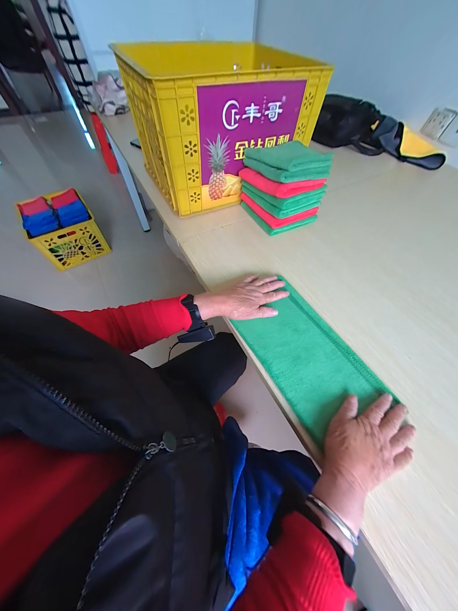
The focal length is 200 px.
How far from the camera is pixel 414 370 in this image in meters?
0.382

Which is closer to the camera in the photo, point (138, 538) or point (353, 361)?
point (138, 538)

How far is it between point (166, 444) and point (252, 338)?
0.241 meters

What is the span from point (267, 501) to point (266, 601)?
0.213 m

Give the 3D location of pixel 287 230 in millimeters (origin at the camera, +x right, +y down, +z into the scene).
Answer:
(171, -221, 593)

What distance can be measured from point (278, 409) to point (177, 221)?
97.0cm

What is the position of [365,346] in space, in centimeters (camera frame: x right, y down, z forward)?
(28.0, 8.4, 41.1)

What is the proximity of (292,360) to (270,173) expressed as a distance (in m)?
0.446

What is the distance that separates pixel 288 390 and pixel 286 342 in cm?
8.5

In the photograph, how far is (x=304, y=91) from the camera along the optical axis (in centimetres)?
51.8

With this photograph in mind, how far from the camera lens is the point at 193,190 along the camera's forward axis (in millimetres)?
564

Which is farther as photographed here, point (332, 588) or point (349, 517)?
point (349, 517)

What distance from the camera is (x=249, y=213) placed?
623 mm

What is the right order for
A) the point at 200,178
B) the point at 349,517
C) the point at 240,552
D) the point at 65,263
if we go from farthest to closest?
the point at 65,263, the point at 200,178, the point at 240,552, the point at 349,517

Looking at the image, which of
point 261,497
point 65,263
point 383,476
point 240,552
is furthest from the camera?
point 65,263

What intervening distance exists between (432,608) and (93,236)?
2030 mm

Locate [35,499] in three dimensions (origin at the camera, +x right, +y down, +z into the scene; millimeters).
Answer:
(-109, 109, 113)

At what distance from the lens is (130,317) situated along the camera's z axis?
36.3 centimetres

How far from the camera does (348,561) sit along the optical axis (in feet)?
0.648

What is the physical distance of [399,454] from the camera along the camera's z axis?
292 mm

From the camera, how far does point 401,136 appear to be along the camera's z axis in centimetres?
98.8

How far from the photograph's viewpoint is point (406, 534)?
0.852 ft

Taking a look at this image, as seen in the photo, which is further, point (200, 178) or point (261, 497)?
point (200, 178)
